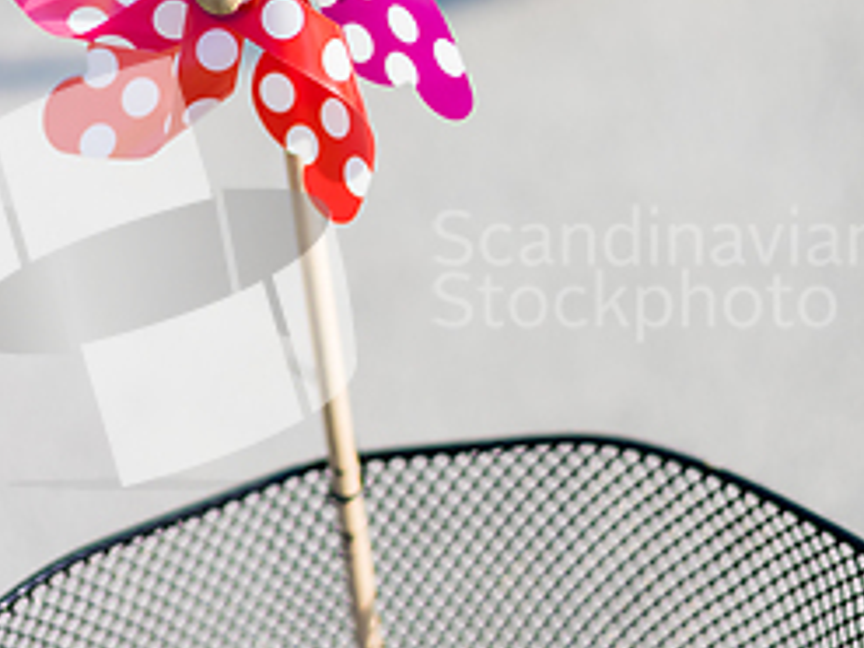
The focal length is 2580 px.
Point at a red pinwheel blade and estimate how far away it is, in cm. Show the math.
Pixel: (320, 131)
Endpoints: (267, 54), (362, 201)
Apparent size = sqrt((362 - 267)**2 + (201 - 54)**2) = 175 px
Real size ~ 7.0 cm
Depth = focal length * real size / apparent size = 2580 * 7.0 / 175 = 103.2 cm
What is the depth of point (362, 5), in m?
1.04
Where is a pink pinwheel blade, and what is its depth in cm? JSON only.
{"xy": [379, 15], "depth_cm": 103.6}
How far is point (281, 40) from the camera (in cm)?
101.8
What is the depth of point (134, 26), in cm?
103.5
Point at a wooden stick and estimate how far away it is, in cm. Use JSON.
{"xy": [351, 534], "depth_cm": 114.9}
